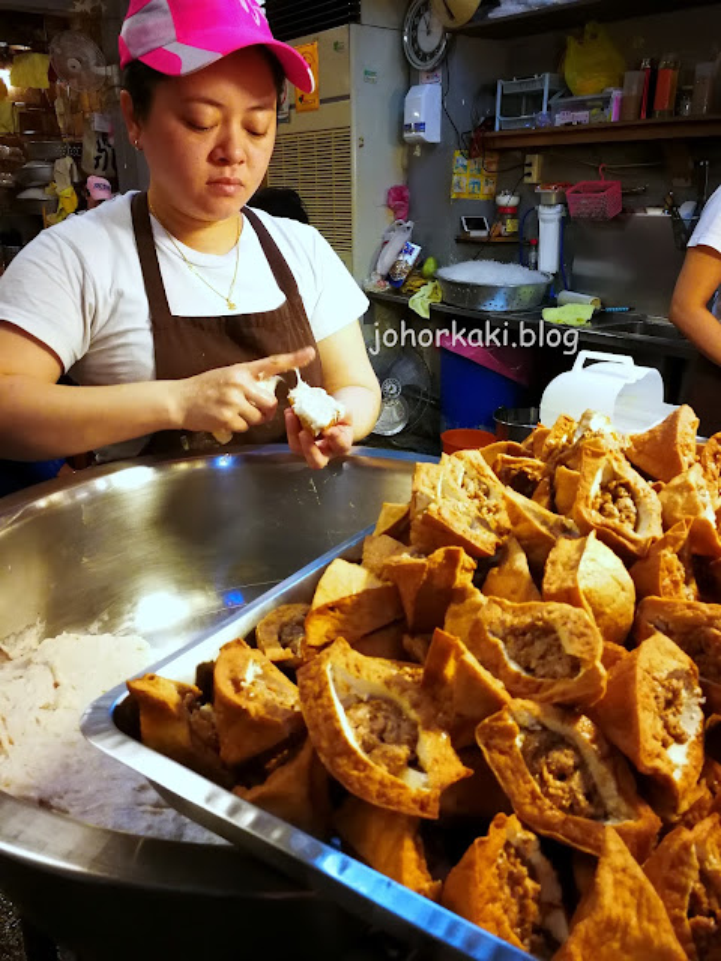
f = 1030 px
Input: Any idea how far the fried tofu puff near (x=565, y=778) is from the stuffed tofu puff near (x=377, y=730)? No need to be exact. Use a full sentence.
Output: The 3D distance between the fried tofu puff near (x=565, y=778) and the stuffed tofu puff near (x=377, y=730) comes to 76 mm.
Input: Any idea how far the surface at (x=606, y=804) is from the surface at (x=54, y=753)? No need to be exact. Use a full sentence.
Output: The 3D distance between the surface at (x=606, y=804) and the surface at (x=54, y=753) comes to 281 mm.
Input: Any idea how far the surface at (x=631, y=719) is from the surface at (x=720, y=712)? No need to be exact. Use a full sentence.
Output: The 3D distance between the surface at (x=631, y=719) and the surface at (x=720, y=712) comes to 44 mm.
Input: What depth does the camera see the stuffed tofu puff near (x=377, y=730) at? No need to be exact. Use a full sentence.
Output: Along the camera's viewing axis, the stuffed tofu puff near (x=377, y=730) is 415 mm out.
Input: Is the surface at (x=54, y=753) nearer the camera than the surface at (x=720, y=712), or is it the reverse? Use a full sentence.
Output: Looking at the surface at (x=54, y=753) and the surface at (x=720, y=712), the camera sits closer to the surface at (x=720, y=712).
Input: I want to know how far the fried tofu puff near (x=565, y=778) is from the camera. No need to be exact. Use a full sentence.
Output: Seen from the camera, the fried tofu puff near (x=565, y=778) lies at a depth of 405 mm.
